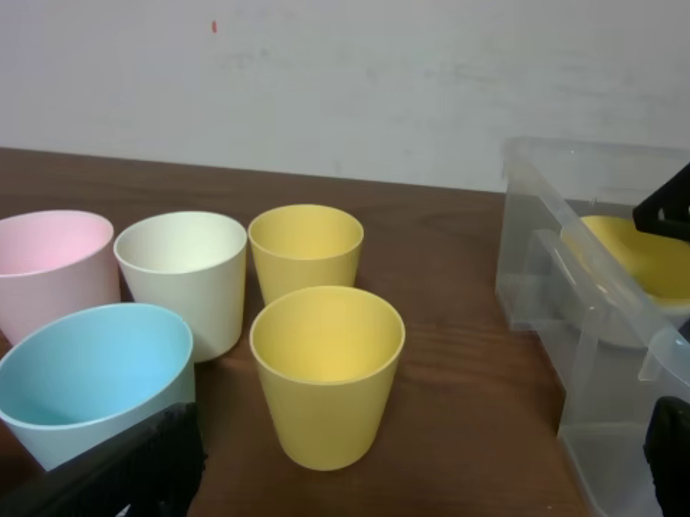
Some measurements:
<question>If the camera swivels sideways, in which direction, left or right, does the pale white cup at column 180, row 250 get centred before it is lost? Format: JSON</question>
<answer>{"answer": "left"}</answer>
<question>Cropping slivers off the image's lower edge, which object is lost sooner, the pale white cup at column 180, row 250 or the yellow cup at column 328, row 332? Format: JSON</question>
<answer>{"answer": "the yellow cup"}</answer>
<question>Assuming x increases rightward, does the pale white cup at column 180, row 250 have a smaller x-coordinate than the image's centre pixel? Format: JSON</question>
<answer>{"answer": "yes"}</answer>
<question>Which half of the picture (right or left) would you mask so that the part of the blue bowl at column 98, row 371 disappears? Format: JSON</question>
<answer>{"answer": "left"}</answer>
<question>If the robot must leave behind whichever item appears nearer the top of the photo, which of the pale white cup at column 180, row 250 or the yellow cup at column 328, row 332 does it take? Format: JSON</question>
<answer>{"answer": "the yellow cup"}</answer>
